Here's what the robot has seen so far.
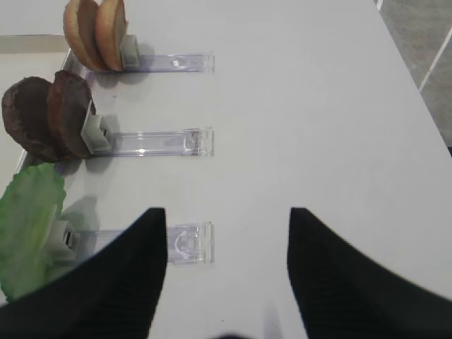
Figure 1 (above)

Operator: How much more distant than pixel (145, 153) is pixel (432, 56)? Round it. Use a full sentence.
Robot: Subtracting the depth of pixel (145, 153) from that of pixel (432, 56) gives 91 centimetres.
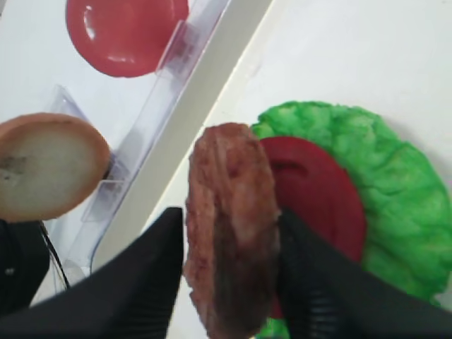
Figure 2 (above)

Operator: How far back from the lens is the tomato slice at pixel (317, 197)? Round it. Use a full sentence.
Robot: The camera sees the tomato slice at pixel (317, 197) at a depth of 15 centimetres.
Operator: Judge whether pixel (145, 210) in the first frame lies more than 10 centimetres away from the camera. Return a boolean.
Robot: true
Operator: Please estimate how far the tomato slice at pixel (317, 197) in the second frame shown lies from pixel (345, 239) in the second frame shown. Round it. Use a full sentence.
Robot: The tomato slice at pixel (317, 197) in the second frame shown and pixel (345, 239) in the second frame shown are 2 centimetres apart.
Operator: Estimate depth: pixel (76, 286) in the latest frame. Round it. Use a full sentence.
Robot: The z-distance from the camera to pixel (76, 286) in the latest frame is 7 centimetres.
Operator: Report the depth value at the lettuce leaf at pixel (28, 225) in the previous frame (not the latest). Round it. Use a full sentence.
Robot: The distance between the lens and the lettuce leaf at pixel (28, 225) in the previous frame (not the latest) is 27 centimetres.
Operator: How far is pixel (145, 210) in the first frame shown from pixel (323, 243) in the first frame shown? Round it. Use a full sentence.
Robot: The actual distance between pixel (145, 210) in the first frame shown and pixel (323, 243) in the first frame shown is close to 29 centimetres.
